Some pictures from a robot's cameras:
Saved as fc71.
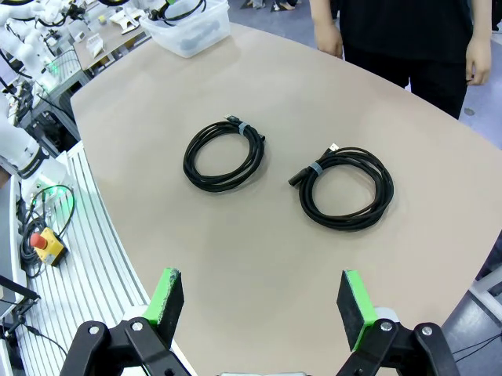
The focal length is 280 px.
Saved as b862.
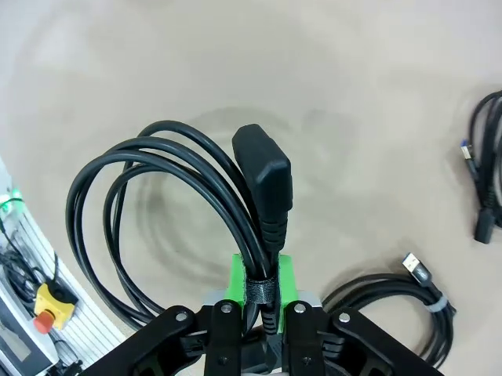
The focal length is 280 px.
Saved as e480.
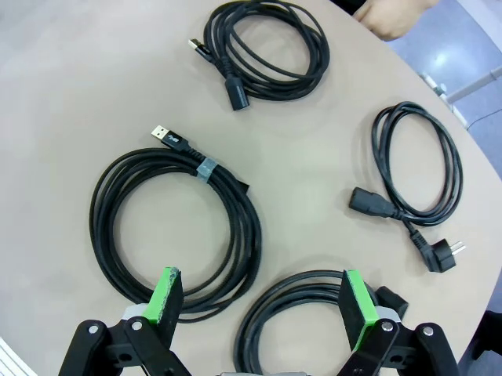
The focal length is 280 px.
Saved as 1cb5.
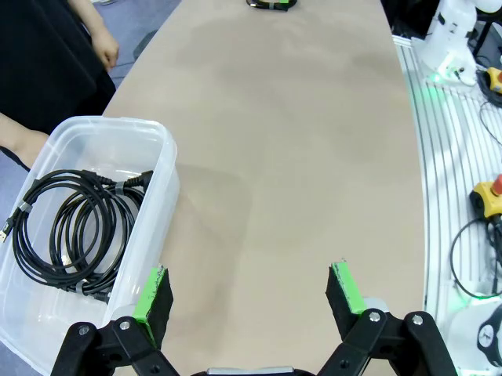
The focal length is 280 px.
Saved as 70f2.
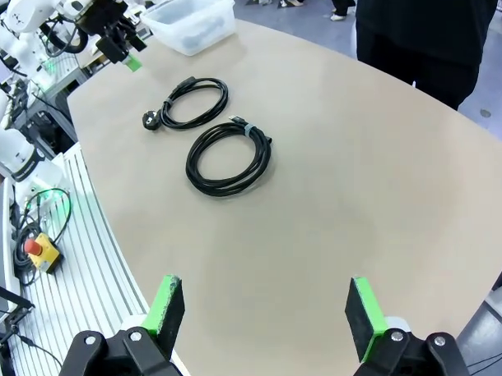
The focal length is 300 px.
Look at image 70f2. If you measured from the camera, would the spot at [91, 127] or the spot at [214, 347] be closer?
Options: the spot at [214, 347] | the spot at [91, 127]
the spot at [214, 347]
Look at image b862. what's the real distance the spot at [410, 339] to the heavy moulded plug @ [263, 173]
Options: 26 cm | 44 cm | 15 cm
26 cm
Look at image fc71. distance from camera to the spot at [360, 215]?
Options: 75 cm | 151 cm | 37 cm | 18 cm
37 cm
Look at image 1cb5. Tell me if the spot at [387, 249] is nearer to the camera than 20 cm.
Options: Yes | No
No
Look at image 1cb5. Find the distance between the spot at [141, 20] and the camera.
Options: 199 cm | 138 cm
199 cm
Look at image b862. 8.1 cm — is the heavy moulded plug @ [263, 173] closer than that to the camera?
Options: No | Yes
No
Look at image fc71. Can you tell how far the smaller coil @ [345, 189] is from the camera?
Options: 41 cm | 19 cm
41 cm
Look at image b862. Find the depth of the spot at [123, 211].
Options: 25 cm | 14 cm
25 cm
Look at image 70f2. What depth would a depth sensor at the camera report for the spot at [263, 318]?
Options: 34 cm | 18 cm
34 cm
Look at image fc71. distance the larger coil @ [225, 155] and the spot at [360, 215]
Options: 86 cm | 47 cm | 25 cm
25 cm
